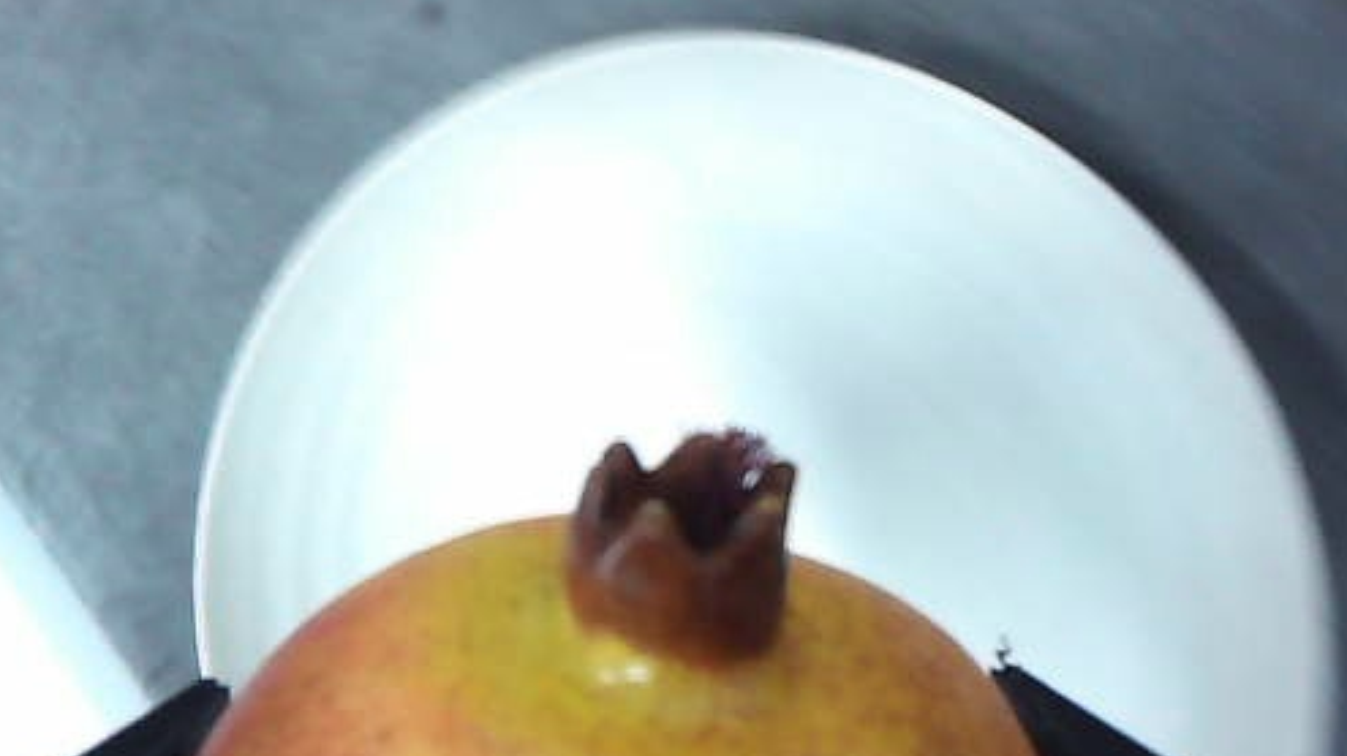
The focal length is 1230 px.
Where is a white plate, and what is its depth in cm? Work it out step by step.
Location: (651, 237)
Endpoints: (253, 325), (1299, 469)
Size in the image = √((1299 − 253)² + (469 − 325)²) = 1056 px
Real size ≈ 19.1 cm
Distance from the camera = focal length × real size ÷ size in the image = 1230 × 19.1 ÷ 1056 = 22.2 cm
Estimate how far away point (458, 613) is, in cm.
8.4
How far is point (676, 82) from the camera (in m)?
0.226
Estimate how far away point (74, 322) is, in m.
0.286
